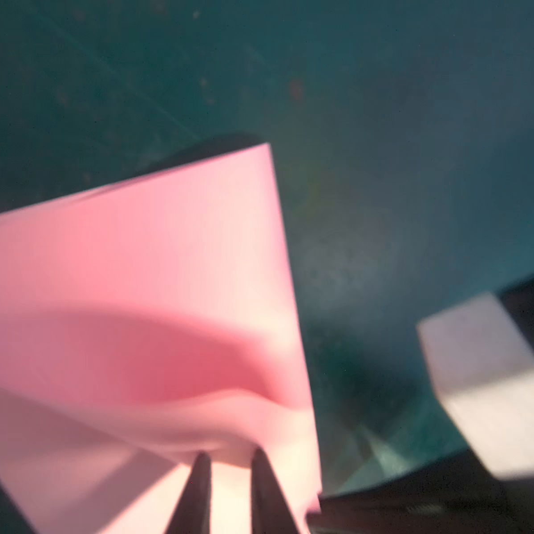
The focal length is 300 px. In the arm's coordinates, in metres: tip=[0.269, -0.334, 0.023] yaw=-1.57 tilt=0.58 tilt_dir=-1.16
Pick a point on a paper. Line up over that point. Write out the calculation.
Paper: pixel (108, 277)
Going straight down, the gripper lands at: (210, 429)
Gap right in the image ≈ -0.029 m
Gap up in the image ≈ 0.054 m
Image right, in the arm's axes = (cos(yaw), sin(yaw)) = (cos(-1.57), sin(-1.57)) = (0.001, -1.000)
Image up, in the arm's axes = (-sin(yaw), cos(yaw)) = (1.000, 0.001)
Move = gap right * image right + gap up * image up = -0.029 * (0.001, -1.000) + 0.054 * (1.000, 0.001) = (0.054, 0.029) m
Target = tip + move = (0.269, -0.334) + (0.054, 0.029) = (0.323, -0.305) m
Length of the move = sqrt(0.054^2 + 0.029^2) = 0.061 m
Lined up before moving (within 0.02 m)? 0.061 >= 0.02, so no
